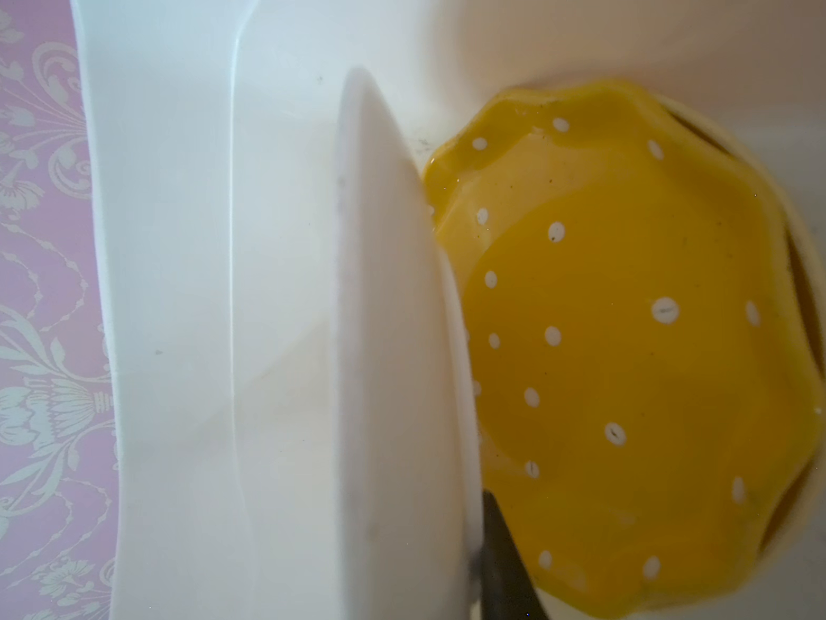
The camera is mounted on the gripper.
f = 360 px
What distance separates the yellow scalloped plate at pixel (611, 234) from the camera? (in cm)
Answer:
approximately 12.9 cm
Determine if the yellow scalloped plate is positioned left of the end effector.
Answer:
no
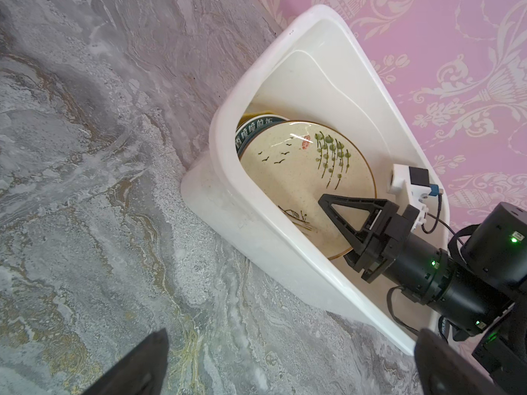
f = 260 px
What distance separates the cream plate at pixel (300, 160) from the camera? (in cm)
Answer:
approximately 36.8 cm
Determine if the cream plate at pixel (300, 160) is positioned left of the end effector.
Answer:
no
